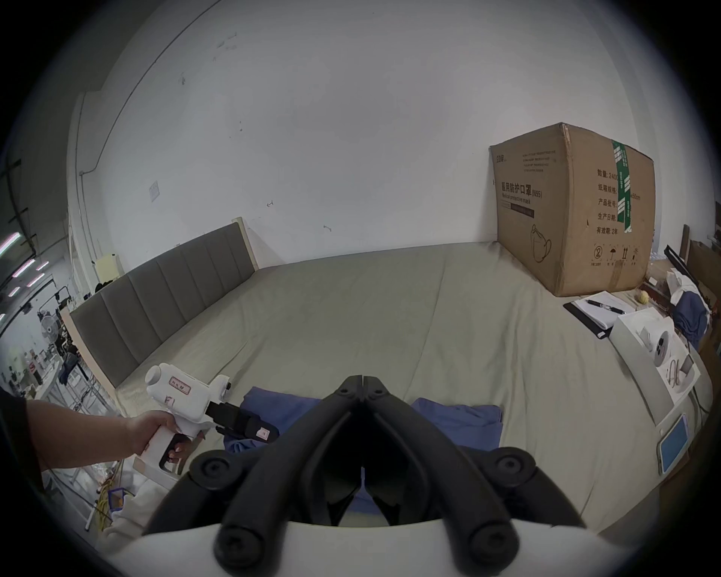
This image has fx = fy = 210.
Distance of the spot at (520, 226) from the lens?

26.7 in

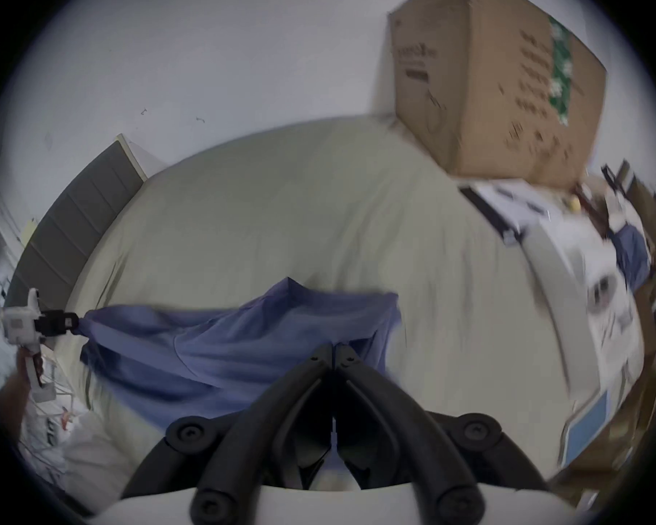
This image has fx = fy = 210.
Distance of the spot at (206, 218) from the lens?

16.3 in

